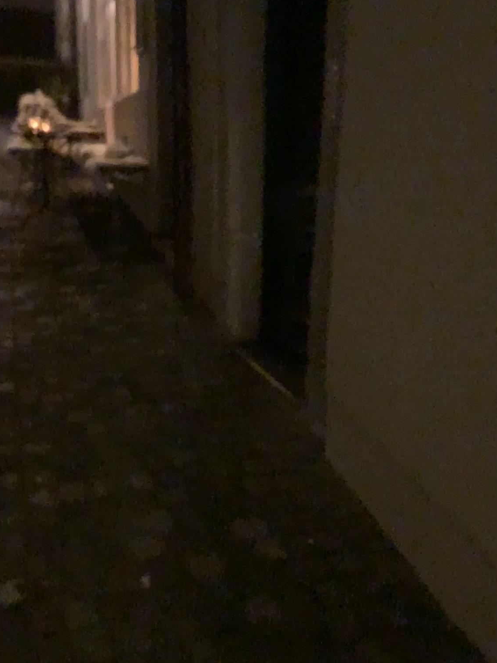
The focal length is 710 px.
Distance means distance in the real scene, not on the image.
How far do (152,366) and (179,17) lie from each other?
2.18 meters

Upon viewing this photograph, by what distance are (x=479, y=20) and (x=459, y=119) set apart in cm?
21

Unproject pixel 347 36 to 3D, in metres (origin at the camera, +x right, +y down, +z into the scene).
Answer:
(0.30, -0.89, 2.19)

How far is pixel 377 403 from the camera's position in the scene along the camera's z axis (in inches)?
83.3

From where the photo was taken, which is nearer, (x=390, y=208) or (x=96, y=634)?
(x=96, y=634)

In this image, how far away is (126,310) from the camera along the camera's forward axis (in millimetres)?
4008

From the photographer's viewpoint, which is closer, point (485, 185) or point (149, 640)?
point (485, 185)

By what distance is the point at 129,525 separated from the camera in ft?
6.97

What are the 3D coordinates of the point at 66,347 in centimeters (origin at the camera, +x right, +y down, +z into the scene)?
(-89, 8, 347)

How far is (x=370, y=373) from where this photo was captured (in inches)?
84.6

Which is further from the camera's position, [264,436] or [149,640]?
[264,436]

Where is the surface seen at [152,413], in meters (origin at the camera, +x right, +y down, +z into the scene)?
(-0.38, 0.33, 2.83)

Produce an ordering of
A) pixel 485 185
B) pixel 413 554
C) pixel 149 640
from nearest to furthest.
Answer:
1. pixel 485 185
2. pixel 149 640
3. pixel 413 554

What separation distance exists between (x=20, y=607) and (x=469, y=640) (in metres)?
1.11

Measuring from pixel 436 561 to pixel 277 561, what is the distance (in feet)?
1.41

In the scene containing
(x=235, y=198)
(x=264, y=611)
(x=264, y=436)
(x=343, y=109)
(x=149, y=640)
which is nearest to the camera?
(x=149, y=640)

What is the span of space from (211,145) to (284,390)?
1.49m

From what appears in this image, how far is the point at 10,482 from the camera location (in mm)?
2313

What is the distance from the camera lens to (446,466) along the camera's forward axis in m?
1.78

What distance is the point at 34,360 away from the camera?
3.30 m

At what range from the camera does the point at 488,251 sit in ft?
5.17

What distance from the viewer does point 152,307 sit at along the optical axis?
4.09m

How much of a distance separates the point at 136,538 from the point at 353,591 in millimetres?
640
